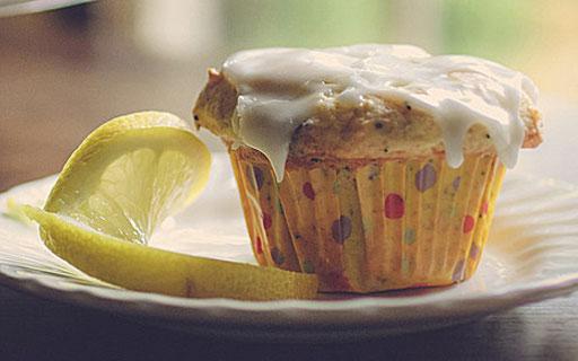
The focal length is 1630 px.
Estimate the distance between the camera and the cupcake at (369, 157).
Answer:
It's 0.369 meters away.
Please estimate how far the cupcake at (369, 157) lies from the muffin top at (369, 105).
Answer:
Somewhere around 0.012 meters.
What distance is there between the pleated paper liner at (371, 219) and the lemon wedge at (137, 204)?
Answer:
That's roughly 0.060 meters.
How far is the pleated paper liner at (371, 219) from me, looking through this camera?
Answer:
The depth is 0.385 meters.
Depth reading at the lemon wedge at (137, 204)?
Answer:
Roughly 0.403 meters from the viewpoint.
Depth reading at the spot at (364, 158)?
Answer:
0.371 meters, roughly.
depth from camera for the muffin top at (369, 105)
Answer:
It's 0.367 meters away.
